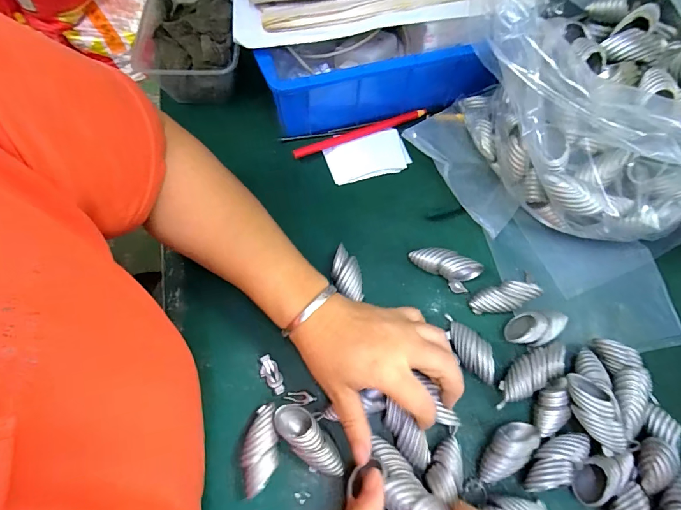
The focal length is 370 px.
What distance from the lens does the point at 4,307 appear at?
0.472 ft

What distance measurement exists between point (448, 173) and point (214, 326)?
27.4cm

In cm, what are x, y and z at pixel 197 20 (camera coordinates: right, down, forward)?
(-16.4, -26.9, 43.1)

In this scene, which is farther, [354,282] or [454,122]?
[454,122]

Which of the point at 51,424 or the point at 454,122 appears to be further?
the point at 454,122

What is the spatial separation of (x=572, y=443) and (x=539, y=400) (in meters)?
0.037

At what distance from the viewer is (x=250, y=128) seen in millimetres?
449

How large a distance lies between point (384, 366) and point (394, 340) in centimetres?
2.1

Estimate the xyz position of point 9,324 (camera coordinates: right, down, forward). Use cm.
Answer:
(-12.7, 2.7, 14.4)

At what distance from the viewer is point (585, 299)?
0.364 meters

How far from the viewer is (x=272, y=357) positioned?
332 mm

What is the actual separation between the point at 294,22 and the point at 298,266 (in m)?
0.243

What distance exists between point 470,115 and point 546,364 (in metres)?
0.270

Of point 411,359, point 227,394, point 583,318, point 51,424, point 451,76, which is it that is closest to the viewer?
point 51,424

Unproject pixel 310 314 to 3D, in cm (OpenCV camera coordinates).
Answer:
(-2.3, 4.6, 28.7)

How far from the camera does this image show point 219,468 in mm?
299

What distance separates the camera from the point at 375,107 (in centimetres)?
42.1

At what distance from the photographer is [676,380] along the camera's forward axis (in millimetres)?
337

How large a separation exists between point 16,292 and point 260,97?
370 mm

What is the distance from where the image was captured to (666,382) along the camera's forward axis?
13.23 inches

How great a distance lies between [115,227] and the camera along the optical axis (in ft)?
0.787

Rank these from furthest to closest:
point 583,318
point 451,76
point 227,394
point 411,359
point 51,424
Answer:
point 451,76, point 583,318, point 227,394, point 411,359, point 51,424

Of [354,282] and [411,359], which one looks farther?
[354,282]
